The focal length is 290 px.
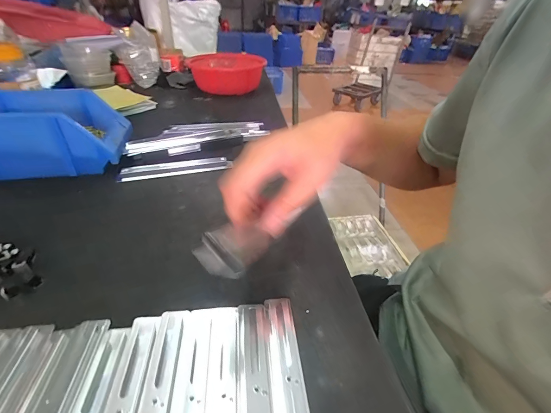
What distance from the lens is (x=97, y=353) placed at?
0.838ft

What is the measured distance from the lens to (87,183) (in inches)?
19.05

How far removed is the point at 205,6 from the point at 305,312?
1522 millimetres

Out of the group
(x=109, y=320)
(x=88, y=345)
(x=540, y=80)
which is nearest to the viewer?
(x=540, y=80)

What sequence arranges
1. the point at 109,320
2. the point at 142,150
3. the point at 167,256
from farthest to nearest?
the point at 142,150
the point at 167,256
the point at 109,320

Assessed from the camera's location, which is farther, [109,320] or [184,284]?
[184,284]

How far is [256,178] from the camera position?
263 millimetres

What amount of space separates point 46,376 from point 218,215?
0.255m

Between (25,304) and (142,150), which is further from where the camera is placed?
(142,150)

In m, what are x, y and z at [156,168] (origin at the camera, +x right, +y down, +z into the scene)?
(-0.213, -0.069, 0.514)

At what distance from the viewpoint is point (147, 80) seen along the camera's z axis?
952mm

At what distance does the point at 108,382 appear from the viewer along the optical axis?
232 millimetres

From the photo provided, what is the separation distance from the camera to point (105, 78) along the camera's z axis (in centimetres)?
84.7

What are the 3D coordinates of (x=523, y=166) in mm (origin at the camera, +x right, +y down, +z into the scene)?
(176, -29, 204)

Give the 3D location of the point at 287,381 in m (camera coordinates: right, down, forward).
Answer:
(0.010, 0.145, 0.237)

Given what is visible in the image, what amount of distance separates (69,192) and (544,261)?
573 mm

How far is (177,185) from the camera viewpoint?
1.644 ft

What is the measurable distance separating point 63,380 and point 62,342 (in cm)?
3.5

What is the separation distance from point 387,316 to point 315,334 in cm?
15.4

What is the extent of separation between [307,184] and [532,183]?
0.165m

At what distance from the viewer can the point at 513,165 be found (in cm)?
21.1

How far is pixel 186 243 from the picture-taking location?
38.8 cm
